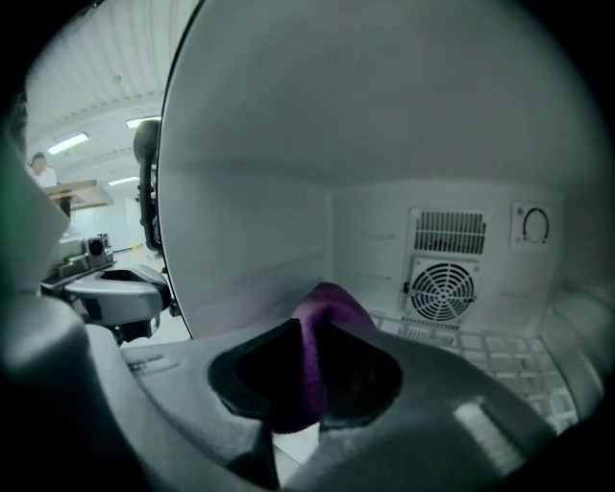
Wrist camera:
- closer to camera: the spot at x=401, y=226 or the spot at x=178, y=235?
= spot at x=178, y=235
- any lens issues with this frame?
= Yes, it has strong fisheye distortion and the corners are dark.
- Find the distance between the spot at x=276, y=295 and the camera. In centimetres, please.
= 16.2
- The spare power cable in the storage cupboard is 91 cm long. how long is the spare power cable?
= The spare power cable is 91 cm long.
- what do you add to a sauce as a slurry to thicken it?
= Cornstarch mixed with cold water
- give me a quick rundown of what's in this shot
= A gripper is holding a soft purple item inside a pale, box-like compartment with vents on the back wall and a grid on the floor, with part of a bright room visible on the left.
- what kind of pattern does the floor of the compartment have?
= It has a grid pattern of pale squares.
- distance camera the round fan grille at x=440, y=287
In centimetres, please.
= 13.7
